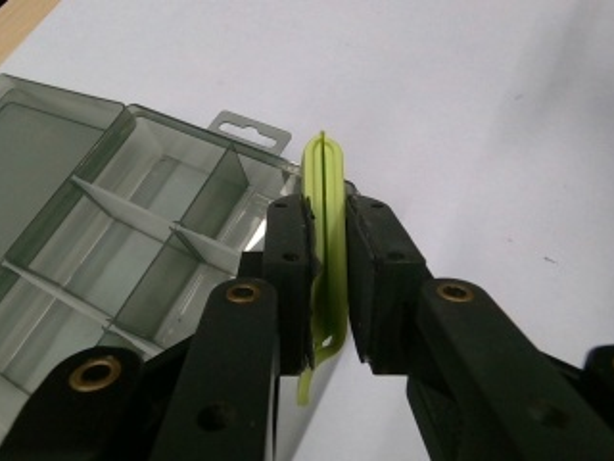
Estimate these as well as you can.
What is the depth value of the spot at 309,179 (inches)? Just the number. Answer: 3.8
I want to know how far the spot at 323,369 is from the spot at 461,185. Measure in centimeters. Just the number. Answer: 11.8
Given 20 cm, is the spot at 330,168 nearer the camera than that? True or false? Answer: true
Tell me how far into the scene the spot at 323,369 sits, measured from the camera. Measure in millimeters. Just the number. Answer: 186
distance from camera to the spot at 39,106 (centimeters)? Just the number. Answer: 26.6
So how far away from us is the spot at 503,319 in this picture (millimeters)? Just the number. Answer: 66
